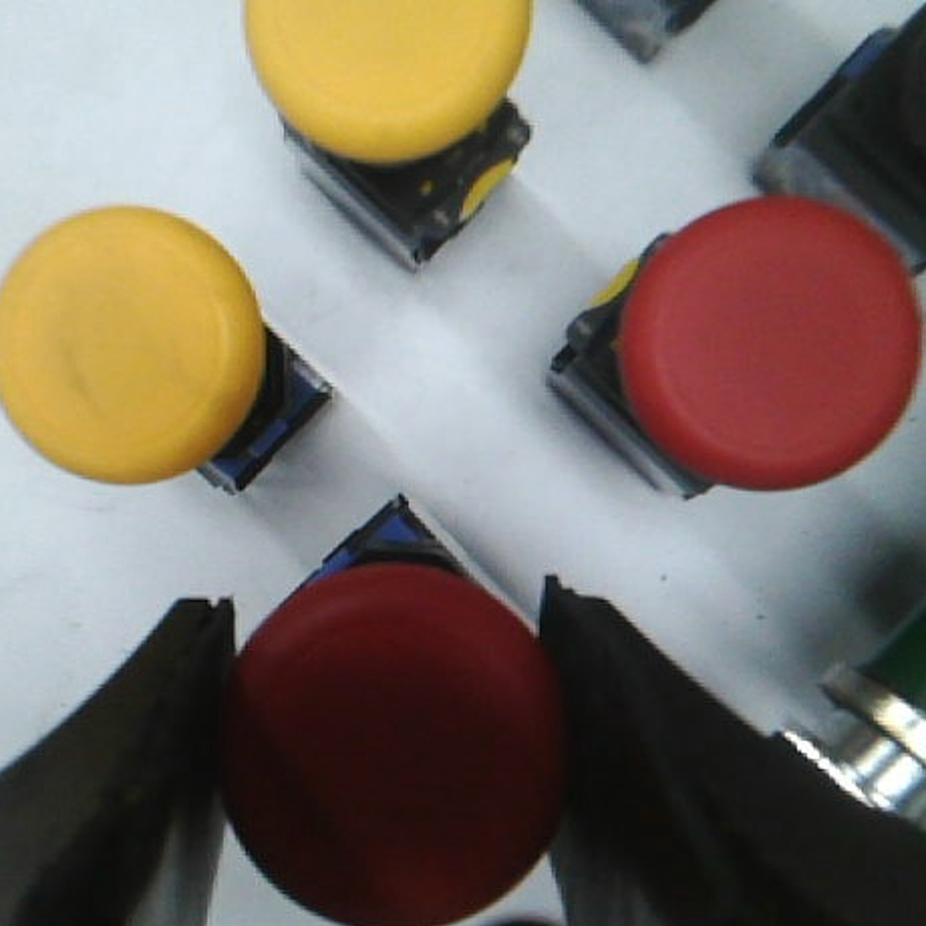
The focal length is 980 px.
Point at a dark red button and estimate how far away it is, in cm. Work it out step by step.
Pixel: (393, 745)
Endpoints: (266, 620), (525, 874)
Size in pixels = √((525 − 266)² + (874 − 620)²) = 363 px
Actual size ≈ 3.7 cm
Distance from the camera = focal length × actual size ÷ size in pixels = 980 × 3.7 ÷ 363 = 10.0 cm
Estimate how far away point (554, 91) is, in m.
0.20
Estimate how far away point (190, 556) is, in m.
0.21
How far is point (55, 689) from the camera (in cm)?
20.9
